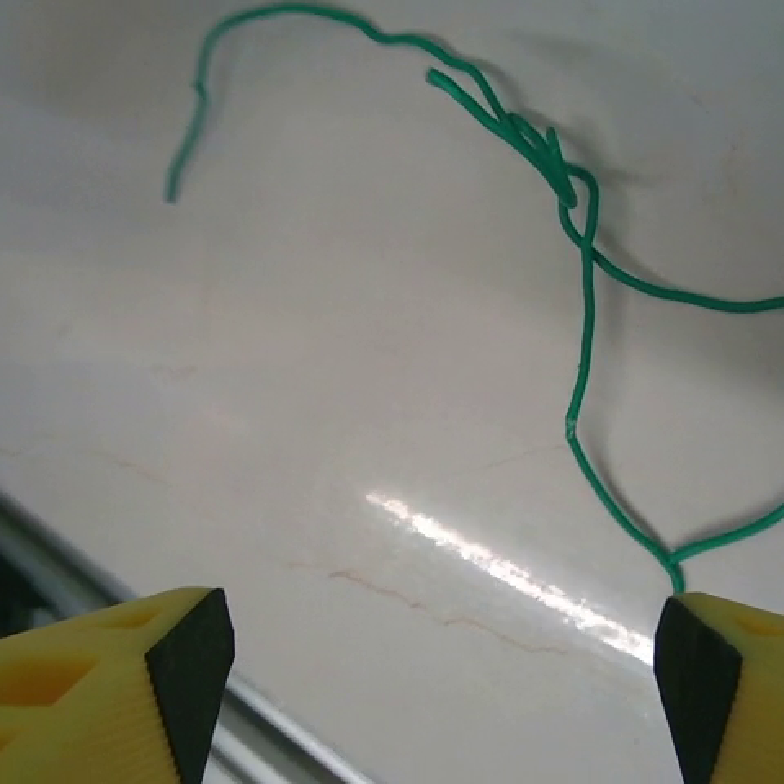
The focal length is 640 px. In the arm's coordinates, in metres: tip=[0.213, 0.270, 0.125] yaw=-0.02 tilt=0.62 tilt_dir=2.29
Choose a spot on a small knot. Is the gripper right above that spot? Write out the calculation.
Small knot: pixel (562, 167)
Going straight down, the gripper lands at: (599, 498)
Offset right in the image ≈ -0.012 m
Offset up in the image ≈ 0.100 m
Image right, in the arm's axes = (cos(yaw), sin(yaw)) = (cos(-0.02), sin(-0.02)) = (1.000, -0.020)
Image up, in the arm's axes = (-sin(yaw), cos(yaw)) = (0.020, 1.000)
Move = offset right * image right + offset up * image up = -0.012 * (1.000, -0.020) + 0.100 * (0.020, 1.000) = (-0.010, 0.100) m
Target = tip + move = (0.213, 0.270) + (-0.010, 0.100) = (0.203, 0.370) m
Distance to move = sqrt((-0.010)^2 + 0.100^2) = 0.100 m
Lined up (within 0.02 m)? 0.100 >= 0.02, so no
